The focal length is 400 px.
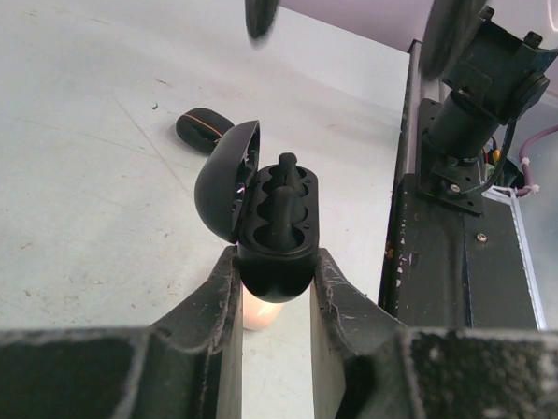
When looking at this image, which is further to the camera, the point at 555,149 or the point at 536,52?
the point at 555,149

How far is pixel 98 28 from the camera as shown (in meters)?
0.482

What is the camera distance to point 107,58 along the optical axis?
1.450 feet

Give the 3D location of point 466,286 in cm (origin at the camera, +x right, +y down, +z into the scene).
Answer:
(15.7, 6.4, 33.1)

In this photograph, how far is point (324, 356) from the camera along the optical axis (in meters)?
0.093

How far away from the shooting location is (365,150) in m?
0.437

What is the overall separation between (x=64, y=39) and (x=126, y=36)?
69 millimetres

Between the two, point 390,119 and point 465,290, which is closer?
point 465,290

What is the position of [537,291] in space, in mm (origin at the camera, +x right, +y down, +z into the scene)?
(228, 72, 345)

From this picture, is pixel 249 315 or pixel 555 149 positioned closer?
pixel 249 315

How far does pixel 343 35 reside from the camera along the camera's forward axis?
0.641 metres

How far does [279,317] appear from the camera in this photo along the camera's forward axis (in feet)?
0.909

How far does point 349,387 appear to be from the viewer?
0.199 feet

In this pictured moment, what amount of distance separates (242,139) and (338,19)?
641 mm

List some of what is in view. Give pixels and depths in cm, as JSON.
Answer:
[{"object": "open charging case", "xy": [276, 248], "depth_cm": 11.4}]

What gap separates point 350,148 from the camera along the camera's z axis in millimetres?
432

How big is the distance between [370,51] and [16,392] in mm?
666

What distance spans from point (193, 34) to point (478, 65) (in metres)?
0.351
